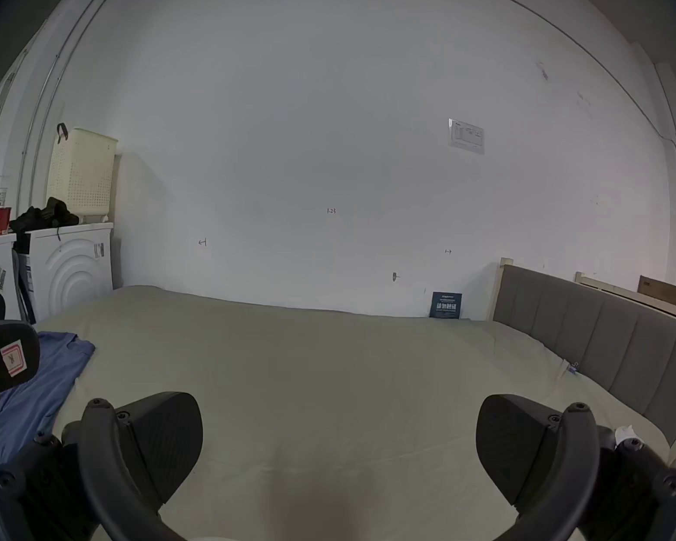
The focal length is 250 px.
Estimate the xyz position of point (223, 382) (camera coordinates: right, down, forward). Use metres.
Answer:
(-0.270, 0.263, 0.506)

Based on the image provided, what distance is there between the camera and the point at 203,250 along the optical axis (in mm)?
1144

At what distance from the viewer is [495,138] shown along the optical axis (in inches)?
42.39

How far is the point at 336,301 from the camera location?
1.197 metres

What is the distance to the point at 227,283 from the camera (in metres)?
1.171

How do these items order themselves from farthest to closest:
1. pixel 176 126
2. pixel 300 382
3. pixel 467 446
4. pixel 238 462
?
1. pixel 176 126
2. pixel 300 382
3. pixel 467 446
4. pixel 238 462

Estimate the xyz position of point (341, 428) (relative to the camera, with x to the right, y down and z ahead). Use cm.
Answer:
(0.5, 30.7, 41.9)

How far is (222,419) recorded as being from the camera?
0.390 metres

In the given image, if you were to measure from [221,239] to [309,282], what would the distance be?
19.35 inches

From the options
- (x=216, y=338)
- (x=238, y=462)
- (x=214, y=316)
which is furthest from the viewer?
(x=214, y=316)

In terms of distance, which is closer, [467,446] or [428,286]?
[467,446]

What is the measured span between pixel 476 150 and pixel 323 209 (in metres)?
0.888

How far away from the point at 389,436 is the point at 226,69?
1700 mm

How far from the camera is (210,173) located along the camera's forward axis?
1.084m

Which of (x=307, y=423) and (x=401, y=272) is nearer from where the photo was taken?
(x=307, y=423)

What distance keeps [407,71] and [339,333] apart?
1.351 metres

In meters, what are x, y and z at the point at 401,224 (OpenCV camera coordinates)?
(0.305, -0.220, 1.150)

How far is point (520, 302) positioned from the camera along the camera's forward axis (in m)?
0.944

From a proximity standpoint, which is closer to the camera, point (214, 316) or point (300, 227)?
point (214, 316)

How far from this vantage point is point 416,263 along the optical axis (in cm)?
118.2

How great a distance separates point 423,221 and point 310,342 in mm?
783

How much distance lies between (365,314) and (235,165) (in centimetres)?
98.3

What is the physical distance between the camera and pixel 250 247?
1.148 m
